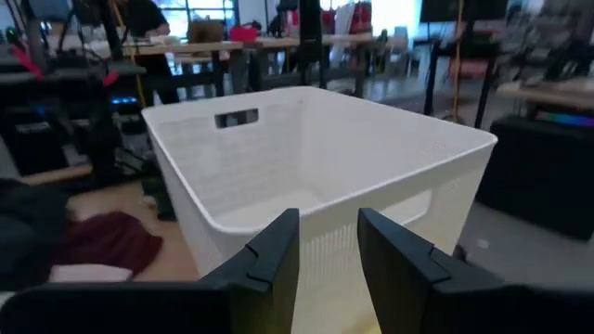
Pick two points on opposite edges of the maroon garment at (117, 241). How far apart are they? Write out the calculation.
Real size ≈ 15.3 cm
Edges: (65, 235), (159, 247)
Size in the image = √((159 − 65)² + (247 − 235)²) = 95 px
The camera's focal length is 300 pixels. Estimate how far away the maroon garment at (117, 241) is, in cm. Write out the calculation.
Distance = focal length × real size / size in the image = 300 × 15.3 / 95 = 48.3 cm
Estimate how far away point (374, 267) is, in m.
0.087
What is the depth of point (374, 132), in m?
0.438
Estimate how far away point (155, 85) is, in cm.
251.0
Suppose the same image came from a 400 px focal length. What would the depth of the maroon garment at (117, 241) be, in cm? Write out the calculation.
Distance = focal length × real size / size in the image = 400 × 15.3 / 95 = 64.4 cm
